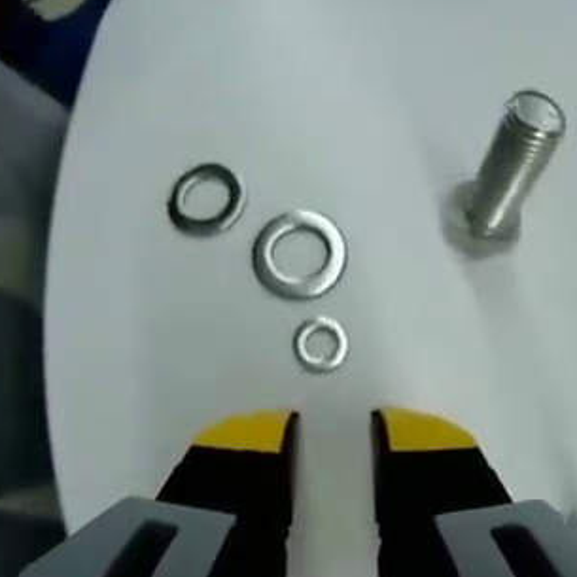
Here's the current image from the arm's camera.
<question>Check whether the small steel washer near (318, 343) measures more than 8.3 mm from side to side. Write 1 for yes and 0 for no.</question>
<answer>1</answer>
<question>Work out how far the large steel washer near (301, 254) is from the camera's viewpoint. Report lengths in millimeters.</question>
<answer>approximately 155 mm</answer>
